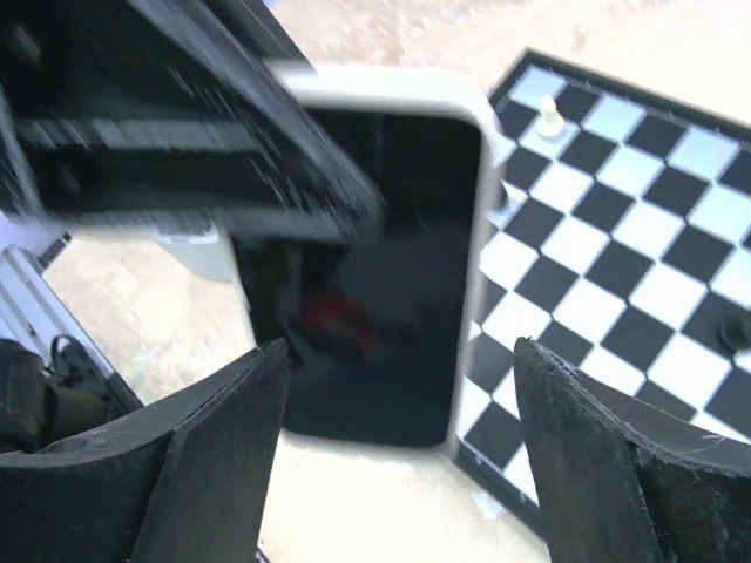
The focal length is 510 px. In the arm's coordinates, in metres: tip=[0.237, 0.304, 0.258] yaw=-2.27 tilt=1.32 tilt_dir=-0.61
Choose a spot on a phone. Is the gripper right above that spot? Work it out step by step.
Phone: at (366, 305)
Where the gripper would land: (436, 414)
Gap right in the picture ≈ -0.007 m
Gap up in the picture ≈ 0.023 m
Picture right, in the arm's axes = (cos(yaw), sin(yaw)) = (cos(-2.27), sin(-2.27)) = (-0.644, -0.765)
Picture up, in the arm's axes = (-sin(yaw), cos(yaw)) = (0.765, -0.644)
Move = gap right × picture right + gap up × picture up = -0.007 × (-0.644, -0.765) + 0.023 × (0.765, -0.644) = (0.022, -0.009) m
Target = tip + move = (0.237, 0.304) + (0.022, -0.009) = (0.259, 0.295) m
Length of the move = √(0.022² + (-0.009)²) = 0.024 m
Lined up (within 0.02 m)? 0.024 ≥ 0.02, so no
